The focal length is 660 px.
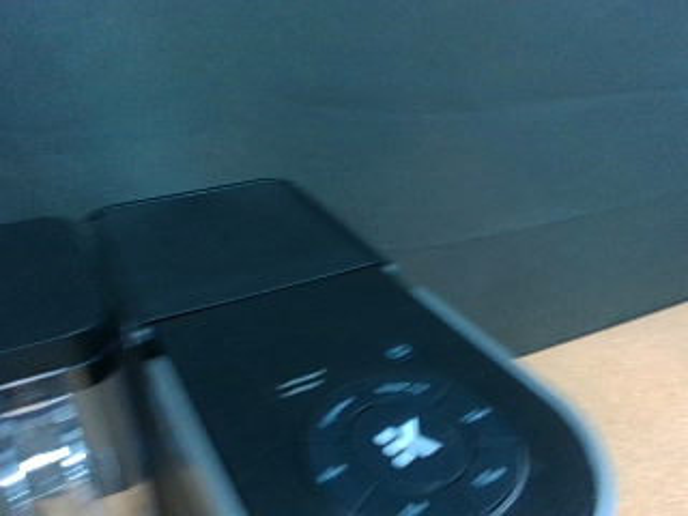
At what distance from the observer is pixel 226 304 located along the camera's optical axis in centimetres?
27.5

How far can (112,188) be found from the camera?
45.6 cm

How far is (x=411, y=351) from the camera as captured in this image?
24.4cm

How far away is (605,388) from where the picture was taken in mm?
699

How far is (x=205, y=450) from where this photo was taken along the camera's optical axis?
0.204m

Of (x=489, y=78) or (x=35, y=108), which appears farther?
(x=489, y=78)

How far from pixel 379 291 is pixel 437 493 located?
11.1cm

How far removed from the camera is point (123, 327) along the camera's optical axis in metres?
0.269

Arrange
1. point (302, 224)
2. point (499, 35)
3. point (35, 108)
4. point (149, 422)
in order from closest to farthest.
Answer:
1. point (149, 422)
2. point (302, 224)
3. point (35, 108)
4. point (499, 35)

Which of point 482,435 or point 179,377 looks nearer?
point 482,435

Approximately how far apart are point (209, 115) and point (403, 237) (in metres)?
0.196

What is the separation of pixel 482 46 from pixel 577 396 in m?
0.382

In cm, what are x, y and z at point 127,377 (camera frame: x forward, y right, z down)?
(28.7, -9.8, 5.2)

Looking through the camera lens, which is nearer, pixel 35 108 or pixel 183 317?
pixel 183 317

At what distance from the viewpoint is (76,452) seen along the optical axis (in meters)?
0.253

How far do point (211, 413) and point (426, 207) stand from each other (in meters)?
0.368

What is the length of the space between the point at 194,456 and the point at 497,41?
403 millimetres

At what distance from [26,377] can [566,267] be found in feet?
1.811

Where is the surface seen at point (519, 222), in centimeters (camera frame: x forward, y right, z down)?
(61.1, 15.2, -3.2)

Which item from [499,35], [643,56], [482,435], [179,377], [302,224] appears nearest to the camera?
[482,435]

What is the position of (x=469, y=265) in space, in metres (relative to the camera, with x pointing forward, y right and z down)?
(0.614, 0.107, 0.008)

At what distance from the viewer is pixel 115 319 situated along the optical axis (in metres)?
0.274

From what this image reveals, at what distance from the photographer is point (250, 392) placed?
225mm
